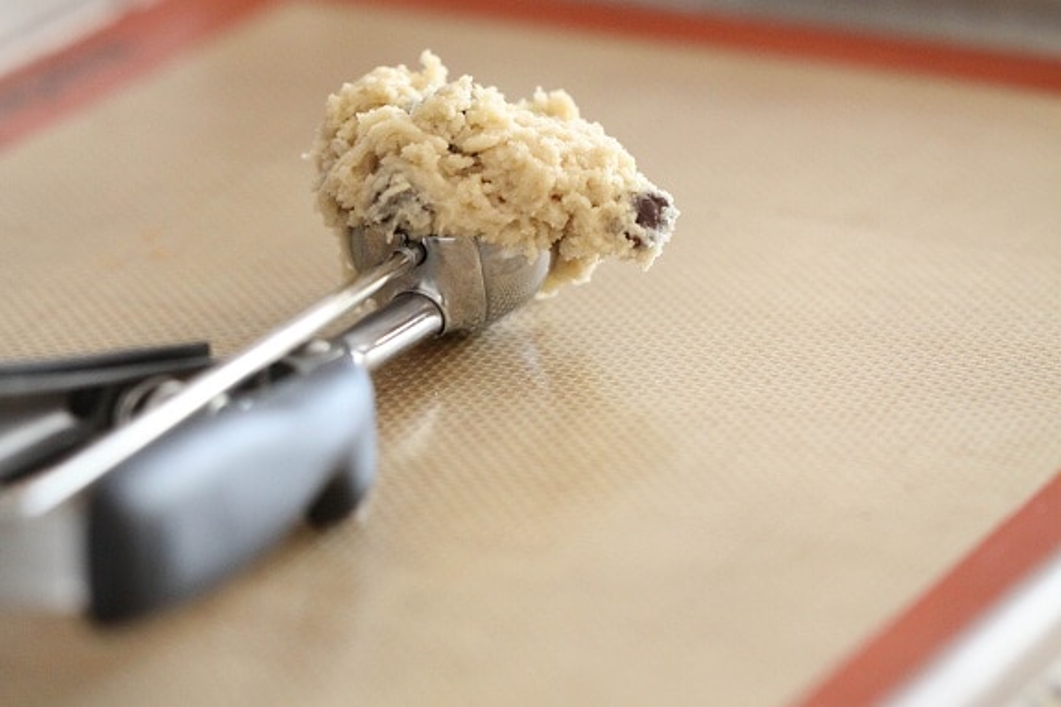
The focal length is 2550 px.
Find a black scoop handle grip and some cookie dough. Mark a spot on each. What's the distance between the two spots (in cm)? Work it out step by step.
Black scoop handle grip: pixel (231, 490), depth ≈ 39.6 cm
Cookie dough: pixel (484, 170), depth ≈ 46.1 cm
Difference across the image ≈ 6.6 cm
Depth difference = 46.1 − 39.6 = 6.5 cm
Distance = √(difference across the image² + depth difference²) = √(6.6² + 6.5²) = 9.3 cm
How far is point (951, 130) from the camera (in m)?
0.574
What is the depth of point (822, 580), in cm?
41.6
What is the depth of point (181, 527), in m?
0.390
